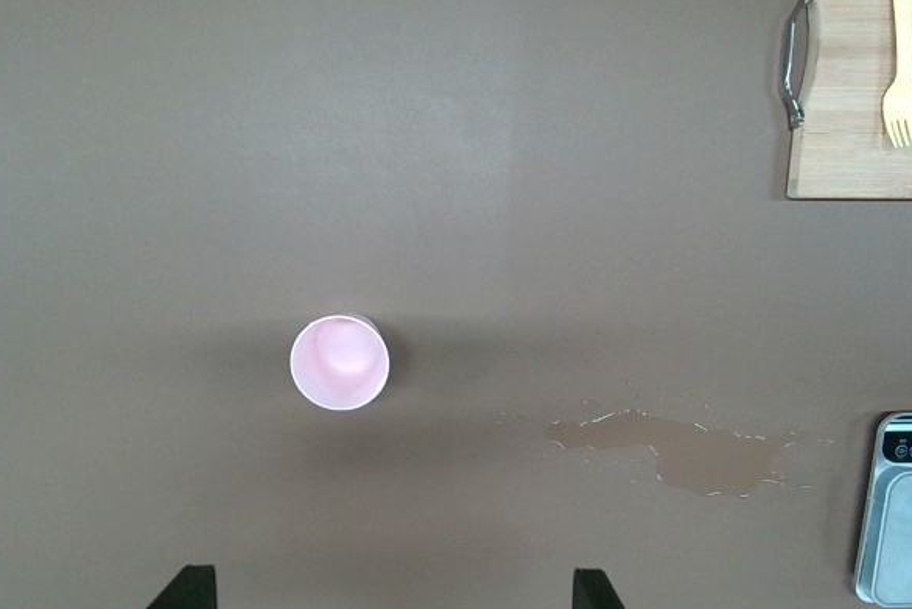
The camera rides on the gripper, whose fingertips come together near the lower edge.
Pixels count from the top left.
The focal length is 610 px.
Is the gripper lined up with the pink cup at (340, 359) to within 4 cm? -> no
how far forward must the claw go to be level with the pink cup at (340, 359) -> Around 38.7 cm to go.
